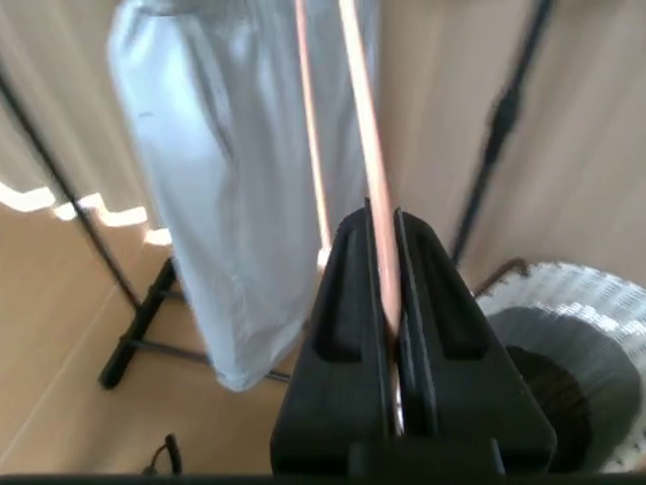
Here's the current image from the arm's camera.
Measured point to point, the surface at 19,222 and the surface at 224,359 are 100.0 cm apart.
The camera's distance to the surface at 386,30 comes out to 70.9 cm.
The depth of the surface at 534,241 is 107.8 cm.
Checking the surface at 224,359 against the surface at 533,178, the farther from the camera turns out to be the surface at 533,178.
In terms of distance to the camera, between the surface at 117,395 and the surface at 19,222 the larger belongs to the surface at 19,222.
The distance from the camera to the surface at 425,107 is 81.5 cm.
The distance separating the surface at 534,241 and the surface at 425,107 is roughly 50.3 cm.
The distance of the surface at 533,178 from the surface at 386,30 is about 45.9 cm.
